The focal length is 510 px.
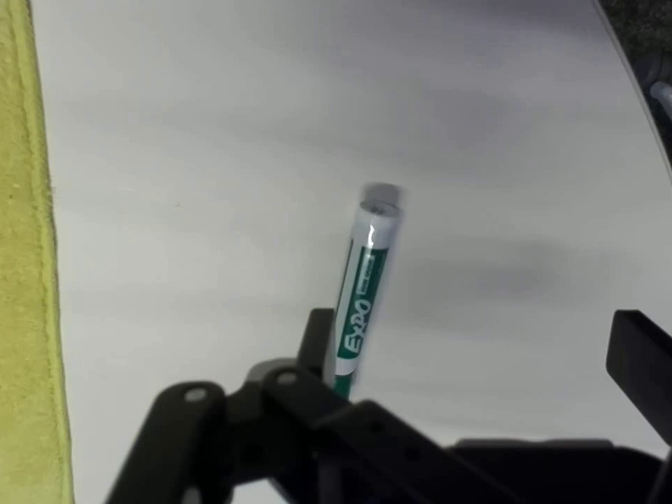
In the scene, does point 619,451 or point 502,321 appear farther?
point 502,321

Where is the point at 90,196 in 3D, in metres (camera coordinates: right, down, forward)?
(-0.108, -0.025, 0.238)

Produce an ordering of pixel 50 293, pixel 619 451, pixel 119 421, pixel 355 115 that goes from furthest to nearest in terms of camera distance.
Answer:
pixel 119 421 > pixel 50 293 > pixel 355 115 > pixel 619 451

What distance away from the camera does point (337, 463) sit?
0.092 metres

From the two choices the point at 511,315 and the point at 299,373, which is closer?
the point at 299,373

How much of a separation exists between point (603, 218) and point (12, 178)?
0.271 meters

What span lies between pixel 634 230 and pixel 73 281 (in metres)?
0.276

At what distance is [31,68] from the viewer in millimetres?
215

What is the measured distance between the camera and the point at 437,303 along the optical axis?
26.5 cm

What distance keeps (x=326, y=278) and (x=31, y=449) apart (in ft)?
0.661

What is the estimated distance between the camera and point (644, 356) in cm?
13.4

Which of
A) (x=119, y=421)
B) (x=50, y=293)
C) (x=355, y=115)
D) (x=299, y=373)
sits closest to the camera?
(x=299, y=373)

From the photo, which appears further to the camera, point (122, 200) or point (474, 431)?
point (474, 431)

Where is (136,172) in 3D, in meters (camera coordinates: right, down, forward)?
(-0.087, -0.035, 0.233)

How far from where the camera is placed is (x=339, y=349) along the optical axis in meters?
0.258

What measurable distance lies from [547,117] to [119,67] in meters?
0.180

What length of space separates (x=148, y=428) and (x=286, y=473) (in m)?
0.033

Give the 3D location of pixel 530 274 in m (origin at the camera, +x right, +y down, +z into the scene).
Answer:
(0.100, 0.011, 0.257)

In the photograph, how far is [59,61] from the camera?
0.701 feet

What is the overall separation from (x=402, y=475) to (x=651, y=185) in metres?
0.220

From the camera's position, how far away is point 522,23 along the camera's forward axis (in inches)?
7.99

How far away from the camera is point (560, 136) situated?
0.224 m

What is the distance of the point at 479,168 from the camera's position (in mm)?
231
